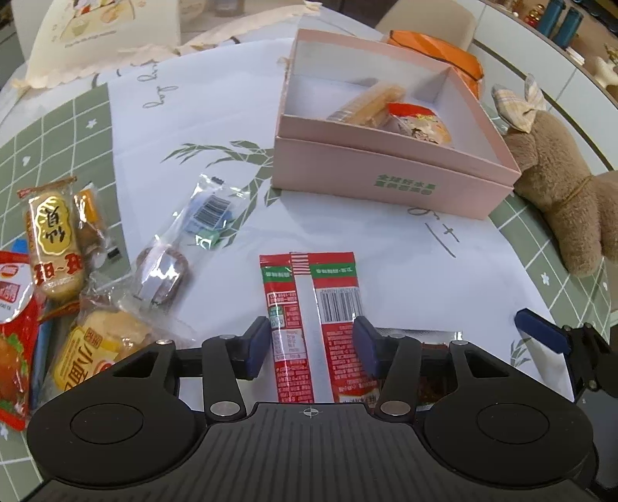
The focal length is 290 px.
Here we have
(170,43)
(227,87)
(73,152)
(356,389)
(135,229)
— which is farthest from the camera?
(170,43)

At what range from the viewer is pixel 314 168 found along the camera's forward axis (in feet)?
0.651

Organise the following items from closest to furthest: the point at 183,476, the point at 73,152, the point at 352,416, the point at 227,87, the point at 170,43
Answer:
the point at 183,476 → the point at 352,416 → the point at 73,152 → the point at 227,87 → the point at 170,43

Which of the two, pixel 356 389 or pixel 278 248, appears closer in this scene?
pixel 356 389

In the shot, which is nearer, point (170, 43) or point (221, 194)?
point (221, 194)

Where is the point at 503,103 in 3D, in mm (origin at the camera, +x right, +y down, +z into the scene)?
(202, -159, 219)

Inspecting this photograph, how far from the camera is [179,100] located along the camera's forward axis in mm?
264

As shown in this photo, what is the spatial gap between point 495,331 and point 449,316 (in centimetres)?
4.9

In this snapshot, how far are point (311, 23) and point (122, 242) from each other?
556mm

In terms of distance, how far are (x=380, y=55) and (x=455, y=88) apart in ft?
0.323

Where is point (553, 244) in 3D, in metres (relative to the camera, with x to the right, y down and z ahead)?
(0.288, -0.013, 0.250)

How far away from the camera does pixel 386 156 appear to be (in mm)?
183

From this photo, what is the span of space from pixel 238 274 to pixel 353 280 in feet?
0.245

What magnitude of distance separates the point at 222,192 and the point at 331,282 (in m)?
0.108

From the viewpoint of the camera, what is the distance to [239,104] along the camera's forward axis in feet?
0.880

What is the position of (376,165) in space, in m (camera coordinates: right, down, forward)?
(0.047, -0.063, 0.193)

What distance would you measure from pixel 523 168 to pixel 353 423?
299 millimetres

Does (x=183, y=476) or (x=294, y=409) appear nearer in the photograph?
(x=183, y=476)

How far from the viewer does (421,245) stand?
0.216 metres

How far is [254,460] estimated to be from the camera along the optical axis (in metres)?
0.045

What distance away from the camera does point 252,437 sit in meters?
0.052

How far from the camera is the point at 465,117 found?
0.259 m

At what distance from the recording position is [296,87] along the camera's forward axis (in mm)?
291
